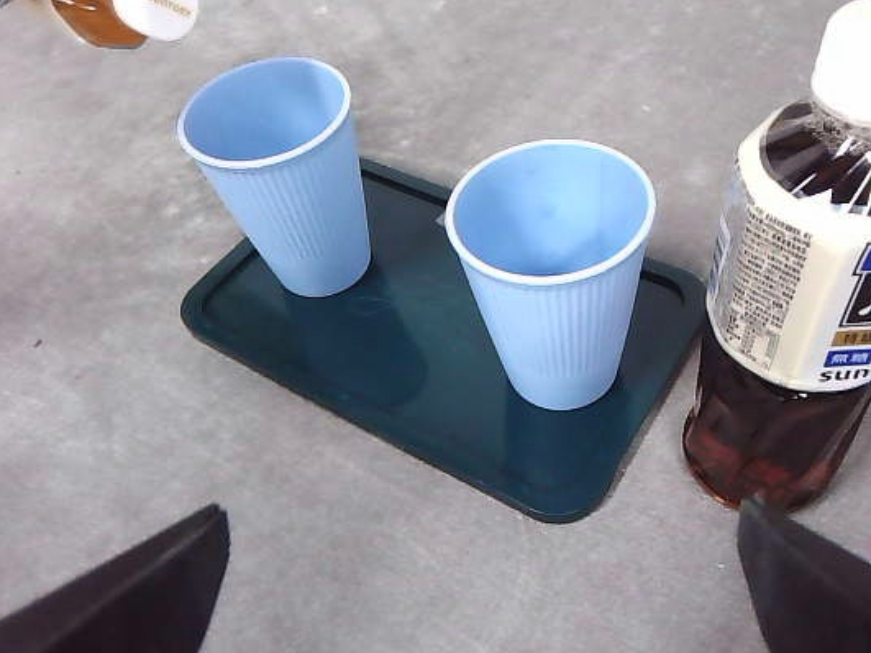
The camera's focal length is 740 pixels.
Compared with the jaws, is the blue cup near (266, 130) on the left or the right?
Left.
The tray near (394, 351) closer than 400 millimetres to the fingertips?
Yes.
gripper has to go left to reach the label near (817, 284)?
No.
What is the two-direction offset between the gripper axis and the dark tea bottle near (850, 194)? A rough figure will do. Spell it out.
Ninety-three millimetres right; forty millimetres up.
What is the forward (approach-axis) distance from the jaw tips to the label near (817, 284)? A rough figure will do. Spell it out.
Ninety-three millimetres.
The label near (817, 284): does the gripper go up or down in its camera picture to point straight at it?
Up.
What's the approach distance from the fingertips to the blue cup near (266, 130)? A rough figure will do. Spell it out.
Three hundred two millimetres.
